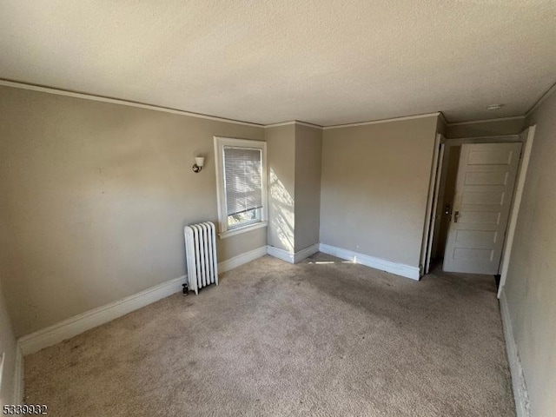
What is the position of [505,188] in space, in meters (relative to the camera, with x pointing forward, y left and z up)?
(3.29, -3.20, 0.29)

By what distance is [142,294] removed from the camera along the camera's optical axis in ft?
9.07

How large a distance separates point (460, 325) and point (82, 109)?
4.29m

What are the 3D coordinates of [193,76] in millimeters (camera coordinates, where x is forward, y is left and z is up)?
(1767, 640, 1001)

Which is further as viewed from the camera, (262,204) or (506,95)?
(262,204)

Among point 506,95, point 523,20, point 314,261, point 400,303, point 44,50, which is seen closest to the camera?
point 523,20

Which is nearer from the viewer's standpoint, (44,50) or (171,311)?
(44,50)

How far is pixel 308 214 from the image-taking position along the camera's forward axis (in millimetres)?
4152

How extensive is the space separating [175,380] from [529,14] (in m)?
3.02

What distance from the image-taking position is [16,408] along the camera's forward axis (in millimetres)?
1484

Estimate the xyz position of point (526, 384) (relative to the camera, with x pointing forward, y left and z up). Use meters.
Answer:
(1.57, -1.66, -1.18)

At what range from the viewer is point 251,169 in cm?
385

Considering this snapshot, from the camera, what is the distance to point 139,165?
2590 mm

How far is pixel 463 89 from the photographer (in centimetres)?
201

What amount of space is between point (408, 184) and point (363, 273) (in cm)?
147

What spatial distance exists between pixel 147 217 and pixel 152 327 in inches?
46.9

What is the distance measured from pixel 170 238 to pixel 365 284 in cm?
269

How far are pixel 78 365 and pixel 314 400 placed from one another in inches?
77.1

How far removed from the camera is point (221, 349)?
2.13 meters

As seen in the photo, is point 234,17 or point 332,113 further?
point 332,113

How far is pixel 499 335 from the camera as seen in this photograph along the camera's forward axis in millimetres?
2277

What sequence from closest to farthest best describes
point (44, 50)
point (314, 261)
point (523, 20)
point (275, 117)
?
point (523, 20), point (44, 50), point (275, 117), point (314, 261)

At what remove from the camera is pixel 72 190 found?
86.4 inches
